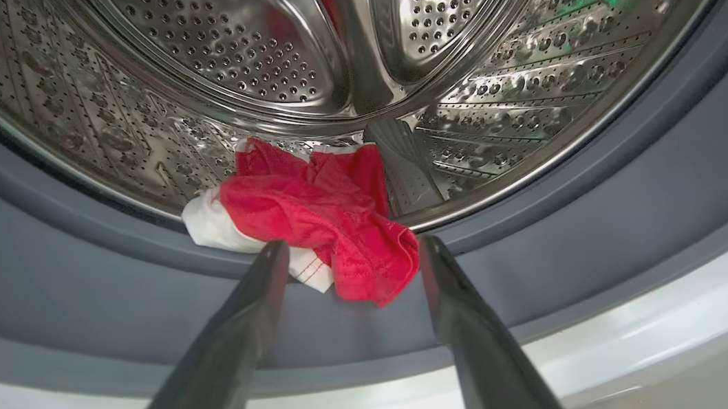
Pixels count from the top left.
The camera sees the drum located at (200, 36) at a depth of 11.9 in.
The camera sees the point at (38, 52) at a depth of 8.6 in.
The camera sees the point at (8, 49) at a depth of 7.9 in.
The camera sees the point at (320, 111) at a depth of 15.0 in.
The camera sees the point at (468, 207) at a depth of 9.3 in.
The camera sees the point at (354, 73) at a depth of 14.3 in.
